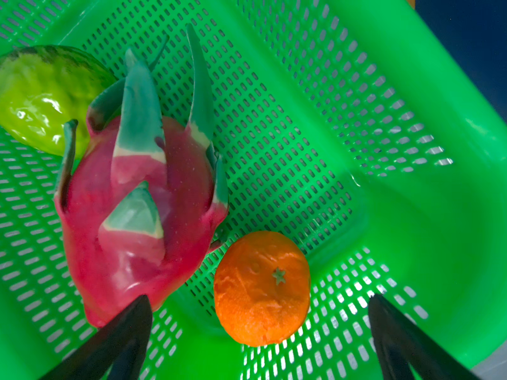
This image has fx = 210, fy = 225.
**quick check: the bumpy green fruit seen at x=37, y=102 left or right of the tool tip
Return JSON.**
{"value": "left"}

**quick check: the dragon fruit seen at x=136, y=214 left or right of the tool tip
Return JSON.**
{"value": "left"}

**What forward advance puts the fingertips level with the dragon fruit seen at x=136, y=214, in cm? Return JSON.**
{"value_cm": 1.9}

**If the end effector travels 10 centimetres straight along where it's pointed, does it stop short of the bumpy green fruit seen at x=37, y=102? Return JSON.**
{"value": false}

